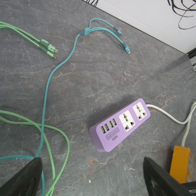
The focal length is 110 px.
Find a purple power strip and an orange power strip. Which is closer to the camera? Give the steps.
Purple power strip: pixel (120, 124), depth: about 22.5 cm
Orange power strip: pixel (181, 162), depth: about 25.8 cm
Comparison: 22.5 < 25.8
Answer: purple power strip
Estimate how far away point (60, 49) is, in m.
0.255
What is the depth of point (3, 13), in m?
0.222
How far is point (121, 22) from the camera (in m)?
0.412
